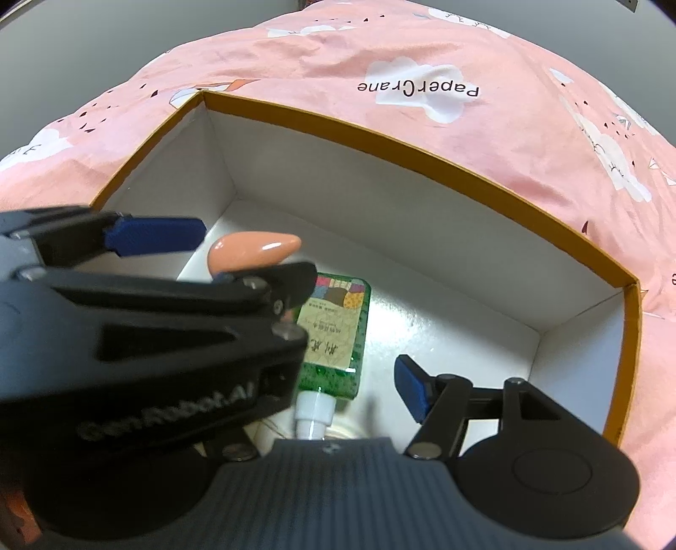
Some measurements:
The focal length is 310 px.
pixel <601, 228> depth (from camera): 24.4 cm.
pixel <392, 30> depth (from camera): 38.8 cm.
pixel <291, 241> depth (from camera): 14.0 cm.
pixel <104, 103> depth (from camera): 34.7 cm.
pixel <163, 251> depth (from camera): 12.0 cm.
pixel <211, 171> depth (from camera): 21.8 cm.
